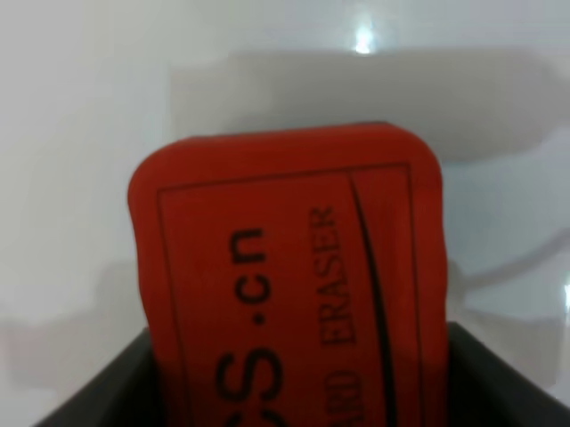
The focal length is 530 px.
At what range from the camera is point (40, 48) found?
0.151 metres

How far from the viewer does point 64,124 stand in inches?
6.11

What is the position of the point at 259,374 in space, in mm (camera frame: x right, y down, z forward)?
(-4, 26, 87)

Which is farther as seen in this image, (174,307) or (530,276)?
(530,276)

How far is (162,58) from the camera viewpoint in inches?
5.88

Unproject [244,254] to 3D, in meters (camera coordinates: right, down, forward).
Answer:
(-0.006, 0.006, 0.085)

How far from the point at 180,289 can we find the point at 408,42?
0.097 metres

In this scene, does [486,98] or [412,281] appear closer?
[412,281]

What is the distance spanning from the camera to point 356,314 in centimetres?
8.7

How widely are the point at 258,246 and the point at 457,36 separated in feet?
0.307

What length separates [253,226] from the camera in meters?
0.085

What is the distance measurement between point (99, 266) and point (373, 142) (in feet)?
0.360

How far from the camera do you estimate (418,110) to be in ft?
0.488

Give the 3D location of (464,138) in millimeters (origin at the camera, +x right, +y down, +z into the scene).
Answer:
(50, -22, 148)

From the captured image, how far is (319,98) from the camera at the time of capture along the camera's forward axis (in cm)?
14.9

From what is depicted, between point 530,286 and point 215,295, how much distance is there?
0.109 m

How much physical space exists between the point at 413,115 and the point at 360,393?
8.7 cm

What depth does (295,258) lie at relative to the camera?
0.085 m

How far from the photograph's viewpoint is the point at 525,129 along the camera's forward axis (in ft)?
0.476

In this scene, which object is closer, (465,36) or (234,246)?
(234,246)

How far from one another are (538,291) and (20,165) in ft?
0.509
